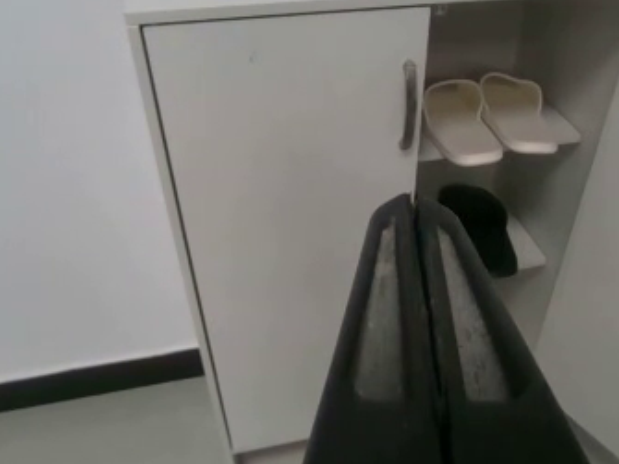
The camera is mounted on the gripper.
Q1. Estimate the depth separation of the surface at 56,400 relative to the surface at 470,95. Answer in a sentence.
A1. Taking the surface at 470,95 as the reference, the surface at 56,400 is farther away by 38.4 cm.

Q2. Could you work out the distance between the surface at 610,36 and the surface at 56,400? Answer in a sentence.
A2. A string stretched from the surface at 610,36 to the surface at 56,400 would measure 111.8 cm.

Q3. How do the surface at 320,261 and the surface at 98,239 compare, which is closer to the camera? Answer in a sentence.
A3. Of the surface at 320,261 and the surface at 98,239, the shallower in depth is the surface at 320,261.

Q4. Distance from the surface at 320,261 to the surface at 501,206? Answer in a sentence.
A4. The vector from the surface at 501,206 to the surface at 320,261 has a length of 40.8 cm.

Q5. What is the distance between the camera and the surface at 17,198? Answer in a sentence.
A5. The depth of the surface at 17,198 is 92.7 cm.

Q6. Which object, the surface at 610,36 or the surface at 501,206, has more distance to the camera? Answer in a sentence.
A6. Of the surface at 610,36 and the surface at 501,206, the camera is farther from the surface at 501,206.

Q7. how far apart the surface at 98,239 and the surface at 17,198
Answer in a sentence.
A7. Going straight from the surface at 98,239 to the surface at 17,198 covers 13.2 cm.

